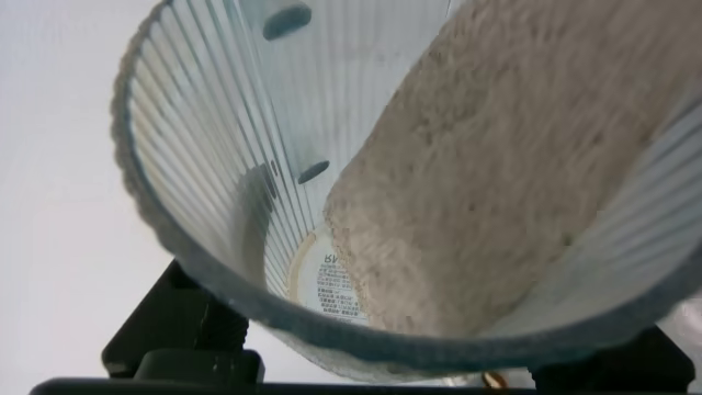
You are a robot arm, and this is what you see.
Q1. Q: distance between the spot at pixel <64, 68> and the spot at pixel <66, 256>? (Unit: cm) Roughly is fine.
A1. ~19 centimetres

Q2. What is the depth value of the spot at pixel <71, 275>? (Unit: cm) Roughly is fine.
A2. ~37 centimetres

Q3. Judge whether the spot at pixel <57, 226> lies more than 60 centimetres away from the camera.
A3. no

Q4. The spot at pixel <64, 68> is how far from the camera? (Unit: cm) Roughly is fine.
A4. ~34 centimetres

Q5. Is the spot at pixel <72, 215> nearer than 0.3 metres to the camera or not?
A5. no

